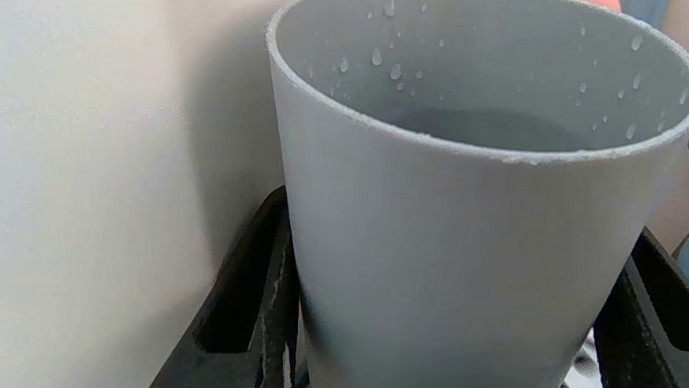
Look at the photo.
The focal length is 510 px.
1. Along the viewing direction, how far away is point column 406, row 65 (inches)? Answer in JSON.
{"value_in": 5.0}
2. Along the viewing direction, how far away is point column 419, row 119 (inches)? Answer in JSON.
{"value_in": 5.3}
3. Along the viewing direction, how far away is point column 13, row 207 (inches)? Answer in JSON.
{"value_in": 3.6}
